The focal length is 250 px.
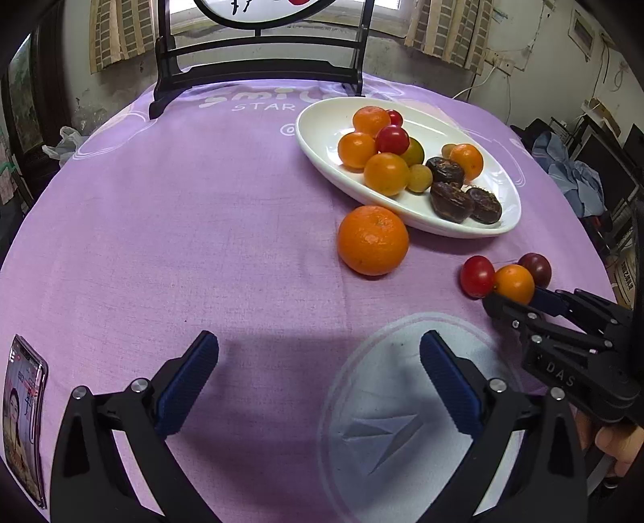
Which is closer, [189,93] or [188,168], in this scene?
[188,168]

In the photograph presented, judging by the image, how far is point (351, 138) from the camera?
19.4cm

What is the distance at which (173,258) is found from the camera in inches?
6.04

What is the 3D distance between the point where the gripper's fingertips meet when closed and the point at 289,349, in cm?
2.0

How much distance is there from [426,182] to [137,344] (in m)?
0.25

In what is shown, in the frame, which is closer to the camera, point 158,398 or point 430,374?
point 158,398

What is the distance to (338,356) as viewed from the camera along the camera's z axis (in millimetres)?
132

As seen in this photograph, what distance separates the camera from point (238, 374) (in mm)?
120

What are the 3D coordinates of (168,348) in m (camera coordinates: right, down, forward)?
(-0.089, 0.049, 0.121)

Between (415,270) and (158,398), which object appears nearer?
(158,398)

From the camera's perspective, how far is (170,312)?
0.436ft

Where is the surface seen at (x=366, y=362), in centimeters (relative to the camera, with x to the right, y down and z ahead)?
(2.8, 5.6, 13.2)

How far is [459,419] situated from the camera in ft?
0.21

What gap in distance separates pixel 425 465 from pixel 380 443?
34mm

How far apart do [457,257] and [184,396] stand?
205mm

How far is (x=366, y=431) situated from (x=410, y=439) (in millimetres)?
28

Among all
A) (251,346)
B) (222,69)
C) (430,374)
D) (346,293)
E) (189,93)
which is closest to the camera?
(430,374)

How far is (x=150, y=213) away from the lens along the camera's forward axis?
0.17 m

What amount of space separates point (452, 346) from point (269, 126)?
29.1cm

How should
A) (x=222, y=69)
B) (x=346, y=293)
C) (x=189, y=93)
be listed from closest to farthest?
(x=346, y=293)
(x=222, y=69)
(x=189, y=93)

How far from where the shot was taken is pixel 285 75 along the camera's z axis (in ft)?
1.08

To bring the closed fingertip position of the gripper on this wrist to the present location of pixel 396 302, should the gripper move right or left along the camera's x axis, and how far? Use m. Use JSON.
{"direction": "right", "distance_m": 0.051}

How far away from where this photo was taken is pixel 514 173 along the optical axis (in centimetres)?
28.3

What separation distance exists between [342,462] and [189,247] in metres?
0.17

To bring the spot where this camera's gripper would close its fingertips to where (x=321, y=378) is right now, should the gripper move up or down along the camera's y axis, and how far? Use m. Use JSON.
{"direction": "down", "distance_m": 0.027}

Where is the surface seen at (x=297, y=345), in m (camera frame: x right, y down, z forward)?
(-0.012, 0.045, 0.134)

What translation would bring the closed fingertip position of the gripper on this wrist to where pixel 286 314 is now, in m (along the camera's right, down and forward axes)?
(-0.019, -0.006, 0.013)
